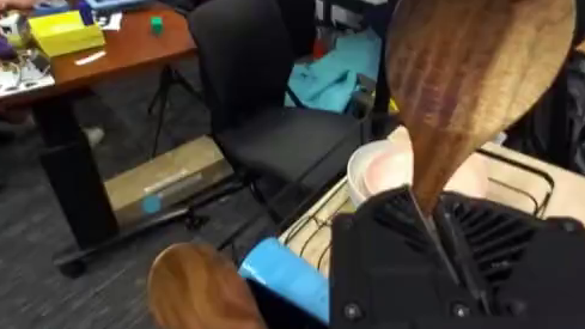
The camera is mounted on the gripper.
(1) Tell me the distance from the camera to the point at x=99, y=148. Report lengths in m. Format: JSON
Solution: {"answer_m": 2.25}
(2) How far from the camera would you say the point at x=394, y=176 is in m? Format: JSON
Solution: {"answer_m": 0.66}
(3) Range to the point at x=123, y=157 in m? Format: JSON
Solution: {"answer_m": 2.20}
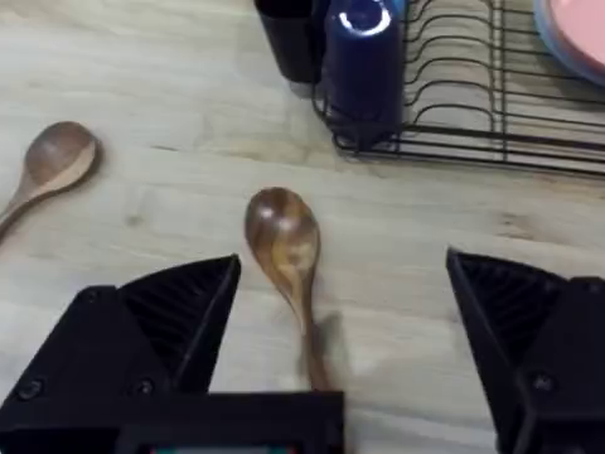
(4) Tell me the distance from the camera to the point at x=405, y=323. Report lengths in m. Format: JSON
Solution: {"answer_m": 0.43}
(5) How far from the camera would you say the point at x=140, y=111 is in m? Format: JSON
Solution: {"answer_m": 0.52}
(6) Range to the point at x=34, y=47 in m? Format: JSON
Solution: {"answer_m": 0.55}
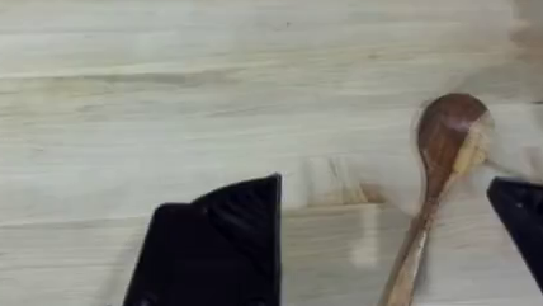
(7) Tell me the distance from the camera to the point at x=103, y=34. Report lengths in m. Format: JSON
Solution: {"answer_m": 0.45}
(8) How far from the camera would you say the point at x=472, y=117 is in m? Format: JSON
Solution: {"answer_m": 0.43}
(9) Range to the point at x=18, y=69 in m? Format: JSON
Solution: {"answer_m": 0.44}
